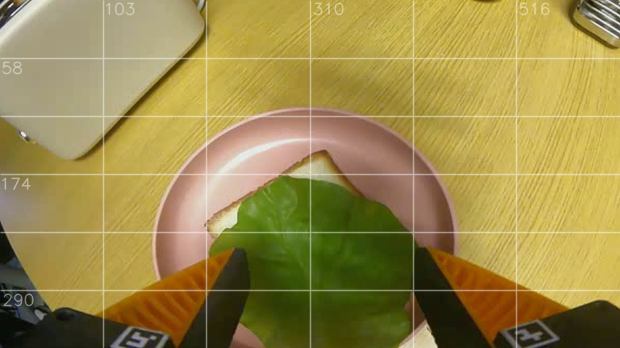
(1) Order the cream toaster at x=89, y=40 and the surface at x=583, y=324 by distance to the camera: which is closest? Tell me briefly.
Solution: The surface at x=583, y=324, by the look of it.
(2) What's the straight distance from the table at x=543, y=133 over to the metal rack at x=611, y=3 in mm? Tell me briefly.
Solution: Estimated: 221 mm.
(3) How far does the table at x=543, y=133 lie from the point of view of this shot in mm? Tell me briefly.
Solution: It's 241 mm away.
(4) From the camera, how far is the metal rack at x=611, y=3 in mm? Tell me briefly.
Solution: 220 mm from the camera.
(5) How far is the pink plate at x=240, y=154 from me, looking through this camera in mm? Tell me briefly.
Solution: The camera is 268 mm from the pink plate at x=240, y=154.
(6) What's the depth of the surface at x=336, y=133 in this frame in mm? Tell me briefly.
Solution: Depth: 259 mm.
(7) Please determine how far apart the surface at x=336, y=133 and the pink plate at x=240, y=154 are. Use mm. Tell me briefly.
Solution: Roughly 78 mm in a straight line.
